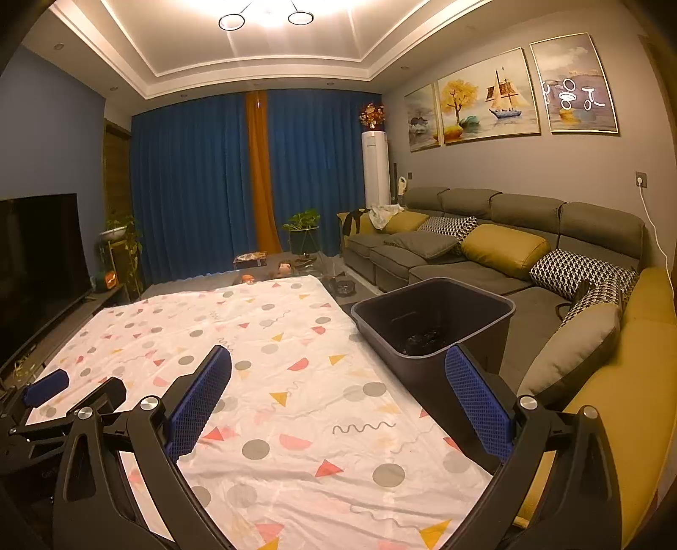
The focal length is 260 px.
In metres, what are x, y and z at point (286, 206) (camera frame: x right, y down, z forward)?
(-0.662, -0.935, 3.345)

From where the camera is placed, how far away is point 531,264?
1258 mm

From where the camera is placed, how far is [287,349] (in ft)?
1.465

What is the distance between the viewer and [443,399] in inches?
13.14

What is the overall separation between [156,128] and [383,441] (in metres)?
3.986

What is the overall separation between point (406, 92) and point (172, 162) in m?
3.202

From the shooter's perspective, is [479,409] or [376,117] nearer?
[479,409]

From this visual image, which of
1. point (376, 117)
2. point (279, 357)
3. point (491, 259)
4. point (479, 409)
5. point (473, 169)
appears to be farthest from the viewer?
point (376, 117)

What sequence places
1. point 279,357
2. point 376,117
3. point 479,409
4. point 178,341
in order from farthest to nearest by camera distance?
point 376,117 > point 178,341 > point 279,357 > point 479,409

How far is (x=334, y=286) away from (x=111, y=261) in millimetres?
2156

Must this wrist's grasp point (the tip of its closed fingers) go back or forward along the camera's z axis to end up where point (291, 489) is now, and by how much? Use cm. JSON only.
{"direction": "forward", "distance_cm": 6.3}

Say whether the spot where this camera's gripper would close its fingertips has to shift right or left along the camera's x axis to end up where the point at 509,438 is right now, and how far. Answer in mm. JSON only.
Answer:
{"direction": "right", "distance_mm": 51}

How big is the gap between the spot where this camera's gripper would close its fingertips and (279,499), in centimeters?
19.4

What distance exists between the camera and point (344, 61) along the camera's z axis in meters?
2.492

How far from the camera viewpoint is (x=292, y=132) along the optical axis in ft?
10.170

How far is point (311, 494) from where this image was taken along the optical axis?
7.35 inches

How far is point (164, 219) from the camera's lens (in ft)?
9.381

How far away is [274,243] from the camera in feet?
11.113

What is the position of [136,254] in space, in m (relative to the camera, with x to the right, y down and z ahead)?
(-1.961, -0.223, 2.002)

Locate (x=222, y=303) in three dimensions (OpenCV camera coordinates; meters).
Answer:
(-0.305, 0.072, 0.653)

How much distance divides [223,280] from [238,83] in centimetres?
251.8

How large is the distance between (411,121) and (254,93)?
6.967ft

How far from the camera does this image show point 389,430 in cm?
26.2

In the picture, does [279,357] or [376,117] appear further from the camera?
[376,117]

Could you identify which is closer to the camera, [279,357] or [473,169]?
[279,357]

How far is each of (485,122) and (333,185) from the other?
2.194m

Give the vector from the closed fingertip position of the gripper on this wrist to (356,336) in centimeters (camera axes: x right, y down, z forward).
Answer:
(3.5, 7.5, 34.7)
